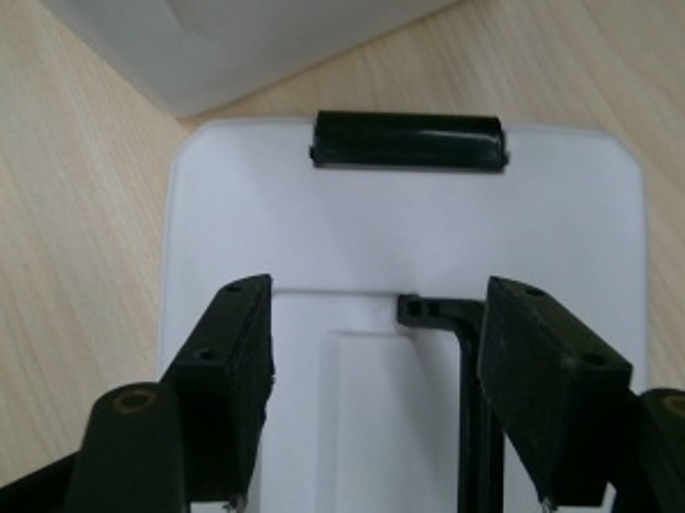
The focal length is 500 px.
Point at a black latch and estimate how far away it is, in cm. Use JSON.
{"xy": [408, 141], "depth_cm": 17.8}
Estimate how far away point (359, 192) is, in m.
0.180
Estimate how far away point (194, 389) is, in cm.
7.2
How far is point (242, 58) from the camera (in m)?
0.173
